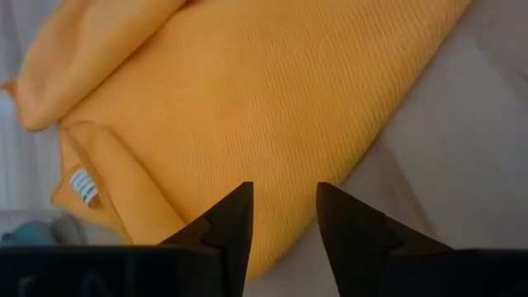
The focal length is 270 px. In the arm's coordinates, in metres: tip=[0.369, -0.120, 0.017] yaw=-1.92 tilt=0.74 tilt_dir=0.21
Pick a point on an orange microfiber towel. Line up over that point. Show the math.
Orange microfiber towel: pixel (206, 94)
Spot straight below the gripper: (300, 199)
Offset right in the image ≈ -0.052 m
Offset up in the image ≈ 0.061 m
Image right, in the arm's axes = (cos(yaw), sin(yaw)) = (cos(-1.92), sin(-1.92)) = (-0.342, -0.940)
Image up, in the arm's axes = (-sin(yaw), cos(yaw)) = (0.940, -0.342)
Move = offset right × image right + offset up × image up = -0.052 × (-0.342, -0.940) + 0.061 × (0.940, -0.342) = (0.075, 0.028) m
New position = tip + move = (0.369, -0.120) + (0.075, 0.028) = (0.444, -0.092) m
Distance to move = √(0.075² + 0.028²) = 0.080 m
Lined up already (within 0.02 m)? 0.080 ≥ 0.02, so no
